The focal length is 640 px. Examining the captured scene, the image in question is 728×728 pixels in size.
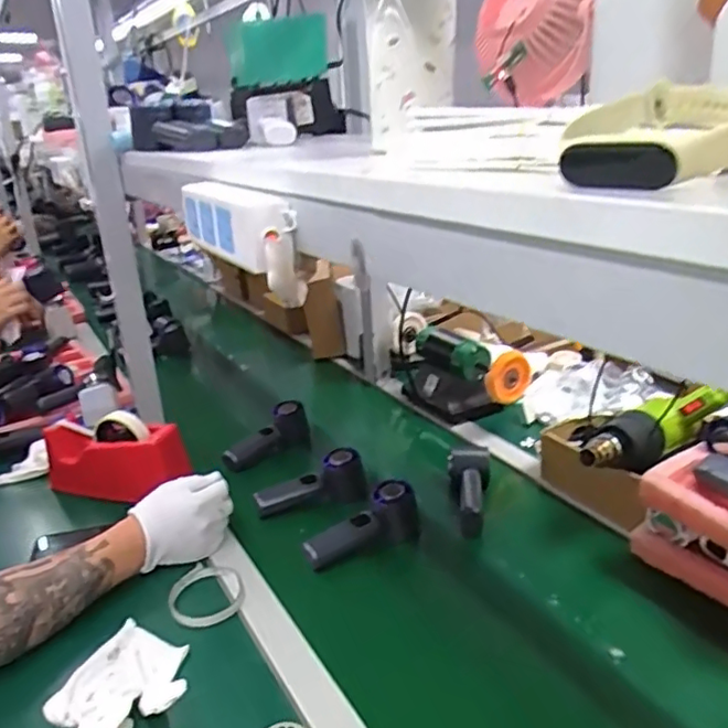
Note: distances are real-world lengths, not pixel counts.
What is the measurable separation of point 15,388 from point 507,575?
33.29 inches

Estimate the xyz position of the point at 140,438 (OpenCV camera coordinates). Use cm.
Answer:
(-30.2, 10.1, 87.2)

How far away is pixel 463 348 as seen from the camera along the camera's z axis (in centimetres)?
102.5

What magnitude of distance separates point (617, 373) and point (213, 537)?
0.63 metres

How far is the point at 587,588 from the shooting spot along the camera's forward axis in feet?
2.50

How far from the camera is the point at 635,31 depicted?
57.5 cm

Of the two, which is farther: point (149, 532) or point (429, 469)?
point (429, 469)

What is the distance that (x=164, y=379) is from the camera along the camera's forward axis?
4.787 feet

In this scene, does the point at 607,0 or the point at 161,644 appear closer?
the point at 607,0

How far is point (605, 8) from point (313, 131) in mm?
562

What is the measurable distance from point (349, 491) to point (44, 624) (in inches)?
14.68

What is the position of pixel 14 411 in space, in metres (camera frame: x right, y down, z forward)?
(-0.563, 0.077, 1.039)

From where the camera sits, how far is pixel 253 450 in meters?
1.00

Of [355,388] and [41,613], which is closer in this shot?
[41,613]

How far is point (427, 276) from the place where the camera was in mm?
1214

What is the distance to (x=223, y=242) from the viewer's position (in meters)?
0.52

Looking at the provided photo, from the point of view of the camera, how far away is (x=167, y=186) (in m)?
0.87

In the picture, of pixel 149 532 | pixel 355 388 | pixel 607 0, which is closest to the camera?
pixel 607 0

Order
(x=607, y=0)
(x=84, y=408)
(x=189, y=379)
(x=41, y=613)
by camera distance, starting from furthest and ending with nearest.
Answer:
(x=189, y=379) → (x=84, y=408) → (x=41, y=613) → (x=607, y=0)

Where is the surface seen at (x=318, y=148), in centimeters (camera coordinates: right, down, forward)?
(-7.7, -36.1, 107.9)

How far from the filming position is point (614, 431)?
2.467 feet

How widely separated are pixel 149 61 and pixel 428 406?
1.41 m

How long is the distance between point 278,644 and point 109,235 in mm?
677
